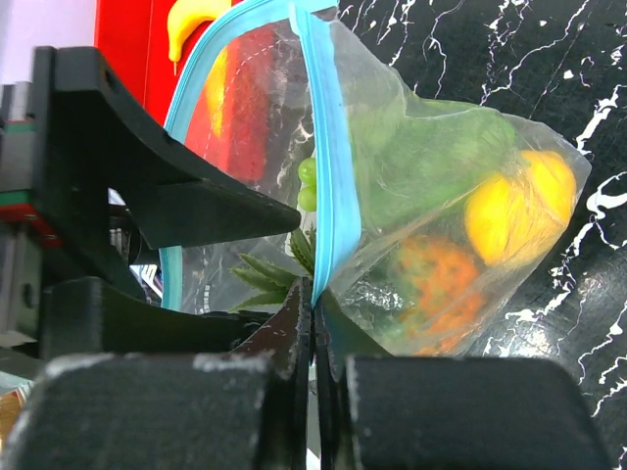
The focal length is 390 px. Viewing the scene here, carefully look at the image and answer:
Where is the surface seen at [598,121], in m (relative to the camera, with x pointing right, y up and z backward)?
(0.207, 0.087, -0.280)

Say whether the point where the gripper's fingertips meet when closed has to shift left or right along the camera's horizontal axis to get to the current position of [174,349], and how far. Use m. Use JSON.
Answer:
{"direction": "left", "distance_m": 0.039}

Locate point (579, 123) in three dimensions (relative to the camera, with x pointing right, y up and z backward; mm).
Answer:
(198, 87, -286)

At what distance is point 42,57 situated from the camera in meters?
0.11

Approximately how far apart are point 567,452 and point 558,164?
31.1cm

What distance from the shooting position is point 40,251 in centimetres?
10.1

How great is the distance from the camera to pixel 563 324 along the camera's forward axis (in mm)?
288

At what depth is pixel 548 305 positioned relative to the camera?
0.29m

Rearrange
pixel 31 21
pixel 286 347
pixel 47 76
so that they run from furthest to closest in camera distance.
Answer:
pixel 31 21
pixel 47 76
pixel 286 347

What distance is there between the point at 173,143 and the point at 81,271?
0.06 meters

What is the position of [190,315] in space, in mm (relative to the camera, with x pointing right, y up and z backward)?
(-39, -24, -119)

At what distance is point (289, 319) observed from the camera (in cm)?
10.1

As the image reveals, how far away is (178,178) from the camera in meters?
0.15

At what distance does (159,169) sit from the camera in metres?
0.14

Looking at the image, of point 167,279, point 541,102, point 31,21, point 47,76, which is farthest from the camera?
point 31,21

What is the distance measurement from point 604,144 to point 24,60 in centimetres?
74.3

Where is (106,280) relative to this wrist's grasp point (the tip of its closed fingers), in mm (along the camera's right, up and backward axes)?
(-69, 5, 21)

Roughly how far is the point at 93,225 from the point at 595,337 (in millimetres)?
325

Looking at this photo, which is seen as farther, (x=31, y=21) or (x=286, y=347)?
(x=31, y=21)

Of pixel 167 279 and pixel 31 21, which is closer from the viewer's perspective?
pixel 167 279

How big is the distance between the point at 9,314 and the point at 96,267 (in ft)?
0.12

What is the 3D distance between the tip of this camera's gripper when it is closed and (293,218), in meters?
0.05

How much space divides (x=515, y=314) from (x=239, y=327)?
251mm

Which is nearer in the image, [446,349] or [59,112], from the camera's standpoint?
[59,112]

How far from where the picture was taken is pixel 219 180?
163 mm

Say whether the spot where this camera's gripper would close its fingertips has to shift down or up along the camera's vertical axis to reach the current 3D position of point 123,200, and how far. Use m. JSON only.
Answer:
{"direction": "up", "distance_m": 0.035}

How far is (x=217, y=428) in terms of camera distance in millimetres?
31
